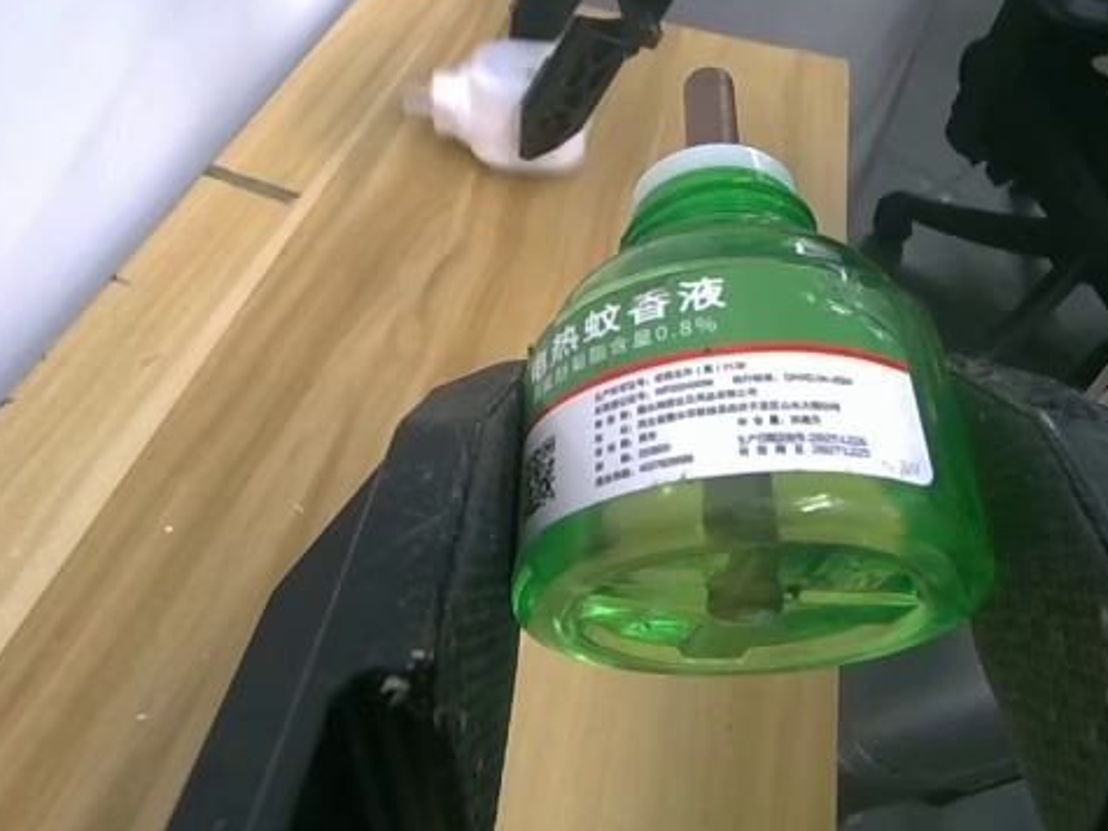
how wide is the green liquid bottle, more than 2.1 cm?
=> Yes
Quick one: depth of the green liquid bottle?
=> Roughly 6.6 cm from the viewpoint.
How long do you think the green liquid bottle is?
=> That's around 5.5 cm.
